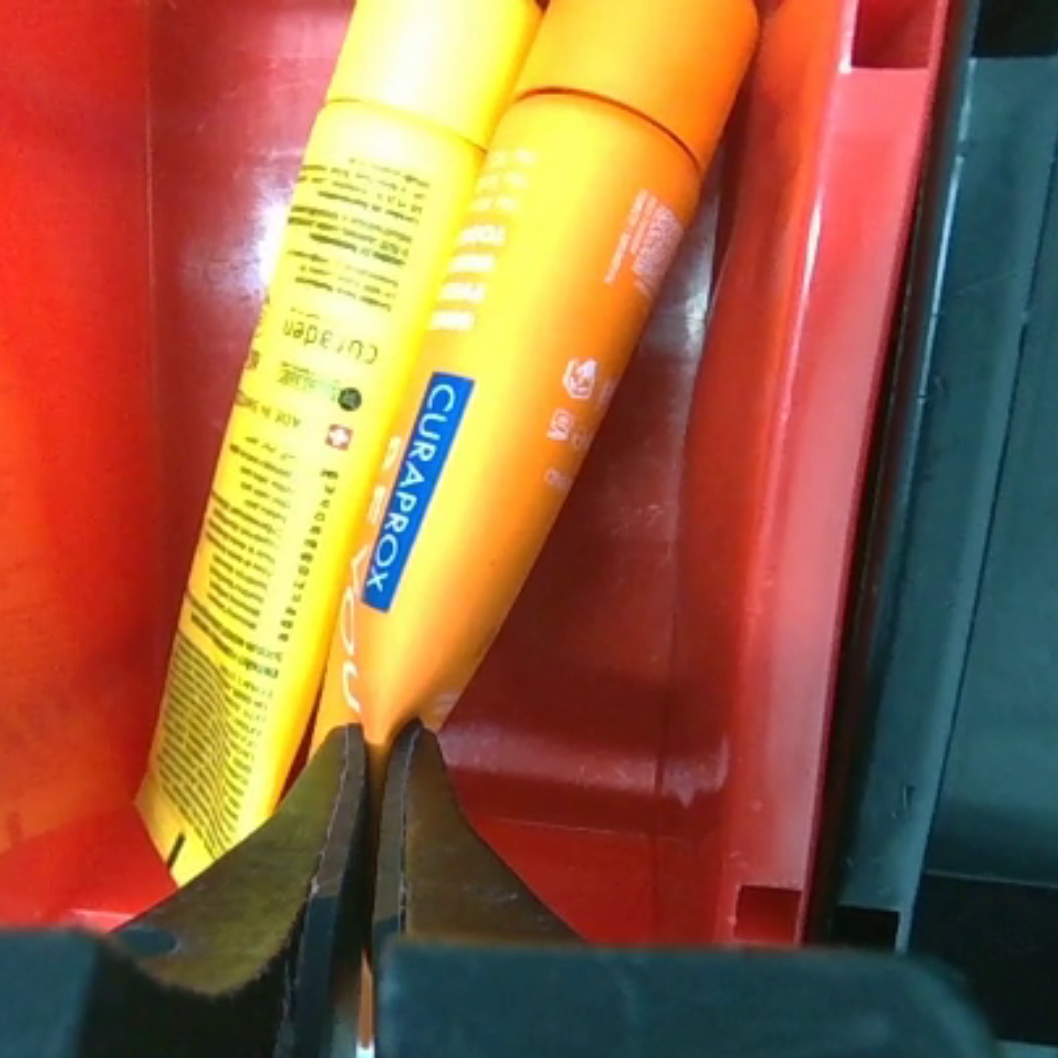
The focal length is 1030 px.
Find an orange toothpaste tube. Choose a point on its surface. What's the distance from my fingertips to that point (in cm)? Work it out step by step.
Where the fingertips would meet: pixel (382, 750), depth: about 14.9 cm
Orange toothpaste tube: pixel (590, 184), depth: about 12.6 cm
Forward = object depth - fingertip depth = 12.6 - 14.9 = -2.3 cm
Right of the fingertips: about 2.6 cm
Down from the fingertips: about -7.2 cm
Total distance = sqrt(forward^2 + right^2 + down^2) = sqrt((-2.3)^2 + 2.6^2 + (-7.2)^2) = 8.0 cm
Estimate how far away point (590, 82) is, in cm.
12.5
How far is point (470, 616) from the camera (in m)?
0.134
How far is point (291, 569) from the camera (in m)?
0.150
